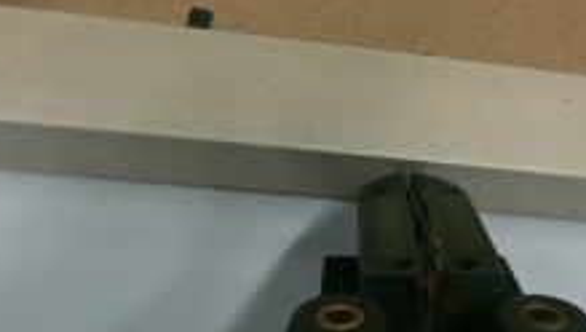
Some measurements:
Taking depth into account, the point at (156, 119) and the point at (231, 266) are 1.7 inches apart.
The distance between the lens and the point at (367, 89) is 5.1 inches.
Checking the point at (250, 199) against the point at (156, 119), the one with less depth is the point at (156, 119).
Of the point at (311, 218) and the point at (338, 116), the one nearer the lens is the point at (338, 116).
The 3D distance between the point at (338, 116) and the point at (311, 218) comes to 1.2 inches.
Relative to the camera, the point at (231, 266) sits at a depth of 5.6 inches.
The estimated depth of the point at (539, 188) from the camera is 5.2 inches.
